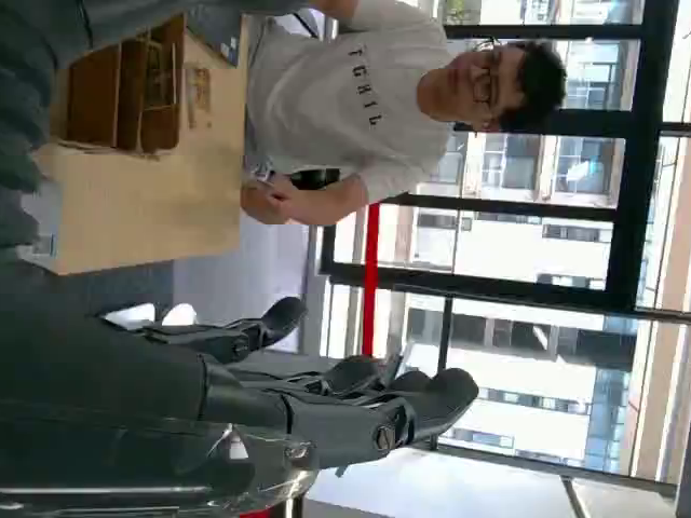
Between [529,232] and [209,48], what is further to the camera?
[529,232]

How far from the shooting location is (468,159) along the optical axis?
2371 mm

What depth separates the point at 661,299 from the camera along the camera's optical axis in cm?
245.7

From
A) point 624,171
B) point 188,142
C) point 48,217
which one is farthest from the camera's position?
point 624,171

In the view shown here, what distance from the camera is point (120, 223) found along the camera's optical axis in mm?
597

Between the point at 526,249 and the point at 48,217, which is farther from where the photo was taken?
the point at 526,249

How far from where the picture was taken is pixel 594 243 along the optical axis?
2386mm

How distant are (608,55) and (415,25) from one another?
4.848ft

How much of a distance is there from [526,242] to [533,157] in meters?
0.456

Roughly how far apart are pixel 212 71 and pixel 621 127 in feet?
6.857

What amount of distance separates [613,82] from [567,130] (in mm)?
278

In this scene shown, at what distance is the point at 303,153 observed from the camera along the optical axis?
1260 millimetres

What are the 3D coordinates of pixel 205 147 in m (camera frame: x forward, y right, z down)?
(0.780, -0.232, -0.186)

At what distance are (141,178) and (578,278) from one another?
7.850 ft

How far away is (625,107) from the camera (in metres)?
2.147

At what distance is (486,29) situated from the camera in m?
2.179

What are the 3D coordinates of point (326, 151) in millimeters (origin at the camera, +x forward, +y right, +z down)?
(1224, -49, -280)

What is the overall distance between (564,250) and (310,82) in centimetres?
183.0

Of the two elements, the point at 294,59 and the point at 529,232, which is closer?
the point at 294,59

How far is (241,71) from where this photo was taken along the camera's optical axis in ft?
2.859

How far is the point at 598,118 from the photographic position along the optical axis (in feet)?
7.151

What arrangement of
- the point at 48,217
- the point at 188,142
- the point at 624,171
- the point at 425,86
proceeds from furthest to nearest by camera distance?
1. the point at 624,171
2. the point at 425,86
3. the point at 188,142
4. the point at 48,217

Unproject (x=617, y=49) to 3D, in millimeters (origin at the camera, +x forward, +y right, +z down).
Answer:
(2085, 1235, -955)
